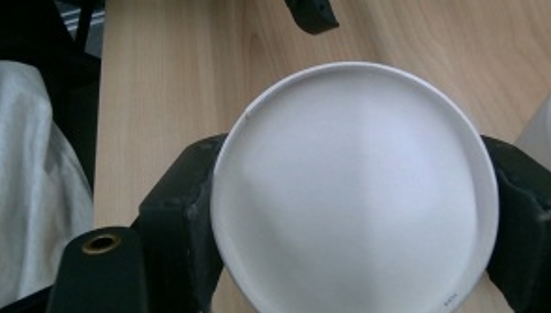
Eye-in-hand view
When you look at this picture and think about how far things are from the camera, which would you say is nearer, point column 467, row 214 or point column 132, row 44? point column 467, row 214
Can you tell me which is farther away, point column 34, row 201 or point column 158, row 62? point column 158, row 62
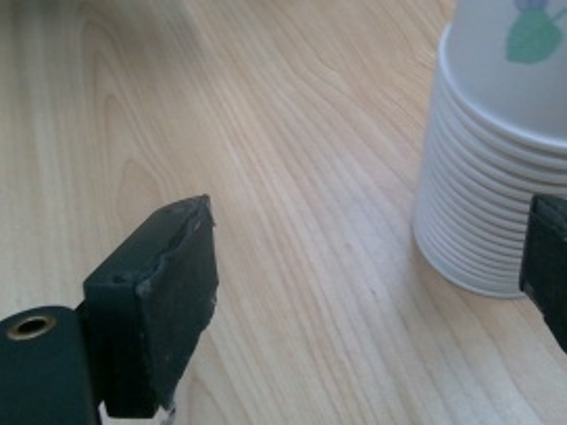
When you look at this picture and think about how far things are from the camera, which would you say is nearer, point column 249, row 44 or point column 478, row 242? point column 478, row 242
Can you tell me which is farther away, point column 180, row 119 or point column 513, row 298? point column 180, row 119
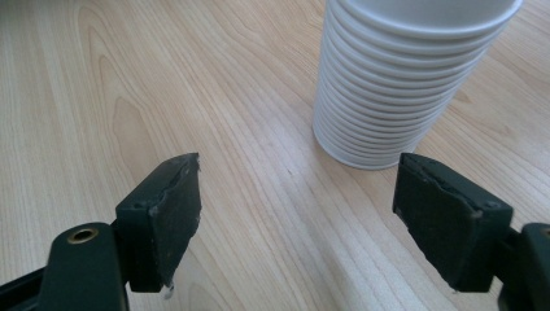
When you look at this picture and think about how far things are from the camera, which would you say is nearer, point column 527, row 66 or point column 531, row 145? point column 531, row 145
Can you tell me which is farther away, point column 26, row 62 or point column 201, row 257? point column 26, row 62
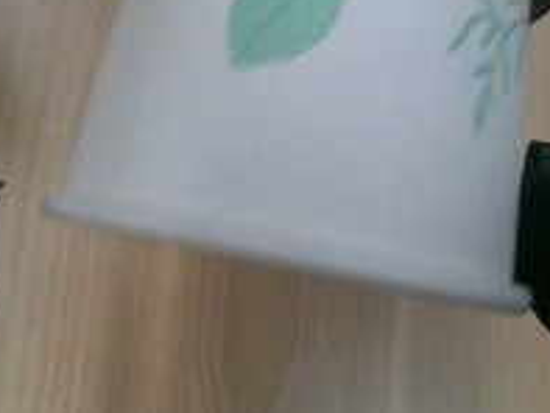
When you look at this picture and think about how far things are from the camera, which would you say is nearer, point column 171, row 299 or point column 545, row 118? point column 171, row 299
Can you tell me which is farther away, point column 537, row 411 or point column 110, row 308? point column 537, row 411
